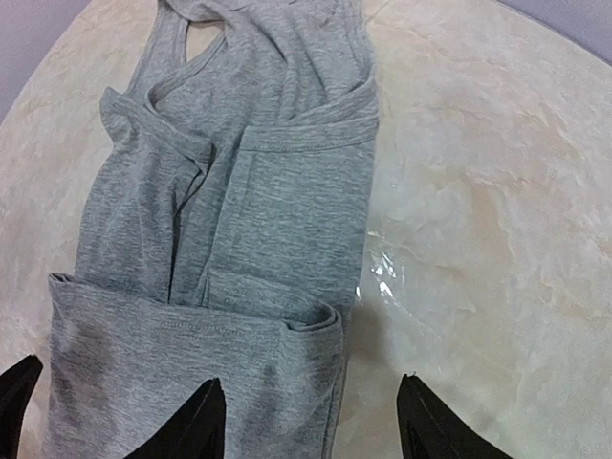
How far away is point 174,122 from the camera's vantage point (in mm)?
220

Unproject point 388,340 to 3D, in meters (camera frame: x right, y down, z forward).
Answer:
(0.046, 0.063, 0.172)

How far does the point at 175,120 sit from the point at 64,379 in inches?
8.43

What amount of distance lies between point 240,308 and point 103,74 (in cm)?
28.4

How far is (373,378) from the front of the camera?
0.553 feet

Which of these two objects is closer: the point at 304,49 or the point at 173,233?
the point at 173,233

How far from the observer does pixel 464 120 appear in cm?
19.5

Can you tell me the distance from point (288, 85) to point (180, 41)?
0.449 feet

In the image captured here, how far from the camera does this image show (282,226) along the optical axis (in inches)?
7.28

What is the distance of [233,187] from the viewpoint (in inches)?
7.44

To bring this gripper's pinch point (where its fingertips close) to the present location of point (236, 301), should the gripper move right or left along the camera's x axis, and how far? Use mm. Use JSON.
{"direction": "left", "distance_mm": 42}

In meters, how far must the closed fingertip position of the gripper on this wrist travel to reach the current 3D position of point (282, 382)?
0.083

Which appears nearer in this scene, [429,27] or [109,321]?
[109,321]

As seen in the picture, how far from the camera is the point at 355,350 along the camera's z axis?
174 millimetres

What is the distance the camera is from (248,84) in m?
0.226

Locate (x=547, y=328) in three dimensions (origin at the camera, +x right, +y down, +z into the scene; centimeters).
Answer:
(14.7, 6.1, 15.6)

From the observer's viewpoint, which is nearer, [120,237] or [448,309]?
[448,309]

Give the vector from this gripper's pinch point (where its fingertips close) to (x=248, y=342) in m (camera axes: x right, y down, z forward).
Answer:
(-0.035, 0.012, 0.082)

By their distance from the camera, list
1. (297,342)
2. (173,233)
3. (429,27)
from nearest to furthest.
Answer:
(297,342), (173,233), (429,27)

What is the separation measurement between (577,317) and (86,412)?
34.9cm

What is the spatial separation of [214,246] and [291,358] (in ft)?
0.255

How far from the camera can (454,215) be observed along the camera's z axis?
18.3cm

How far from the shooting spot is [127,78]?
0.257 meters

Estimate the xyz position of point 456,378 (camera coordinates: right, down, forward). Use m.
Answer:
(0.085, 0.086, 0.160)

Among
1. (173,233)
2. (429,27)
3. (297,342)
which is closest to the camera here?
(297,342)

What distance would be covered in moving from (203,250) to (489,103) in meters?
0.218

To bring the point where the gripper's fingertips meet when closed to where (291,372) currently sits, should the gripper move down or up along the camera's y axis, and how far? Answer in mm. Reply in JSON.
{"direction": "down", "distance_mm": 26}
